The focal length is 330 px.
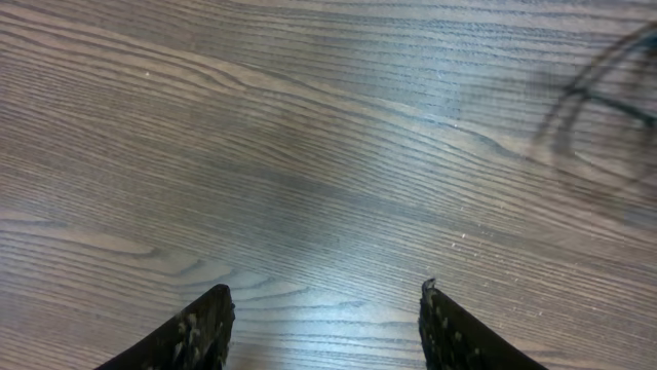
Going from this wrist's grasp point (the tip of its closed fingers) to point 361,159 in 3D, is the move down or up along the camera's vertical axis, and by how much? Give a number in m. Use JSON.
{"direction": "up", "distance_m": 0.054}

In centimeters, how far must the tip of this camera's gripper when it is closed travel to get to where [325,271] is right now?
18.9

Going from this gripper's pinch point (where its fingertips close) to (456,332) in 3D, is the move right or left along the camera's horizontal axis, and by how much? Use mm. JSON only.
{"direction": "right", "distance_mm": 28}

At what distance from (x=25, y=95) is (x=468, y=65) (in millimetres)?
337

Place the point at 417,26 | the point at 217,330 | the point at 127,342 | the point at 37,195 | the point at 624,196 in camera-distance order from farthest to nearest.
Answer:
the point at 127,342 → the point at 37,195 → the point at 624,196 → the point at 417,26 → the point at 217,330

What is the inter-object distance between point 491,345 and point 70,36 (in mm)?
321

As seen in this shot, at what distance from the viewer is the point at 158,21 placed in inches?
9.42

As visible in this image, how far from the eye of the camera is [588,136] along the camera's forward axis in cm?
24.3

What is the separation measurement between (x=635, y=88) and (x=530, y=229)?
0.400 feet

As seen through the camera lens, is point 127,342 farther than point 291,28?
Yes

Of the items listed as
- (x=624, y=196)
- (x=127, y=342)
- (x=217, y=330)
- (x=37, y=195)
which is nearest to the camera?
(x=217, y=330)

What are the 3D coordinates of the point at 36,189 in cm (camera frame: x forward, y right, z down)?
(27.5, -24.5, 0.3)

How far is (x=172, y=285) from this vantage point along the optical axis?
0.29m

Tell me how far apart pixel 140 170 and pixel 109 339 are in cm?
17.0

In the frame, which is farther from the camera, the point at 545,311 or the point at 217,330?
the point at 545,311

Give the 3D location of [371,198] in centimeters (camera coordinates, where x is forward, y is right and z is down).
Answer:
(26.3, 3.3, 1.0)

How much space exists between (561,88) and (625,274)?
16.3 cm

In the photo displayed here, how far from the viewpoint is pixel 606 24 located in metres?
0.23

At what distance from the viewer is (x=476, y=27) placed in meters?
0.23

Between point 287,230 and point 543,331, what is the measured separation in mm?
235

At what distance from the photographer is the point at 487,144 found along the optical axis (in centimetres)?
24.9

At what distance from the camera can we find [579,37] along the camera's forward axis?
0.23 meters

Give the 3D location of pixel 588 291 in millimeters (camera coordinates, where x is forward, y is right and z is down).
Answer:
(273, 214, 87)

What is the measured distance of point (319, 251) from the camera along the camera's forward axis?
27.6 cm

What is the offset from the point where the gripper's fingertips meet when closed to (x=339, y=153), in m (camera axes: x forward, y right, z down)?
(0.161, 0.009, -0.058)

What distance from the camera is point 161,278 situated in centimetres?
28.9
